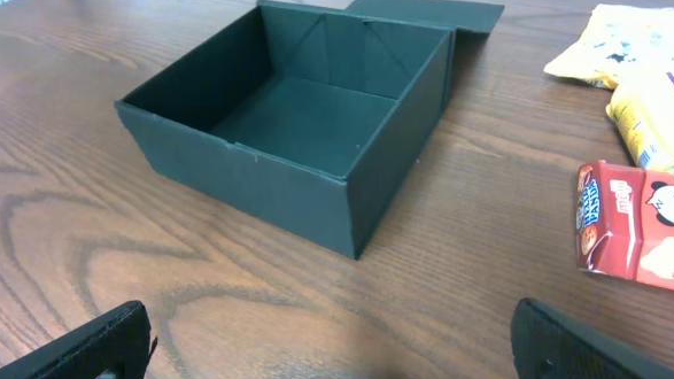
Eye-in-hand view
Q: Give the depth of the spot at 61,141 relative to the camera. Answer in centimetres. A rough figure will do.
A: 38 cm
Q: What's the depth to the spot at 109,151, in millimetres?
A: 362 mm
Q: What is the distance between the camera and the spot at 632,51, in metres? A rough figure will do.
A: 0.34 m
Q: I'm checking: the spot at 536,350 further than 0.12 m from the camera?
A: No
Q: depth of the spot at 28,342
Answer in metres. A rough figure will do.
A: 0.23 m
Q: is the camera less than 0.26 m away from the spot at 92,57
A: No
